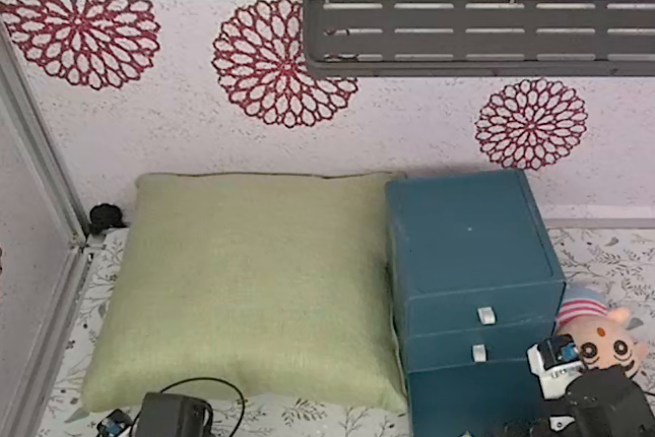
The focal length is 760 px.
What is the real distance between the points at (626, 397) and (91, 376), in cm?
66.7
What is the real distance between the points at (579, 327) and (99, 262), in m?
0.754
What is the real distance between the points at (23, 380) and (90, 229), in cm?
28.0
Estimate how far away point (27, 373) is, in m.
1.121
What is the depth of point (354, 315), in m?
0.988
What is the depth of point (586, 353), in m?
0.974
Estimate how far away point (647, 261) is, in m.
1.204
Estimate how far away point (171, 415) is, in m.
0.692
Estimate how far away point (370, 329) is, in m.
0.990
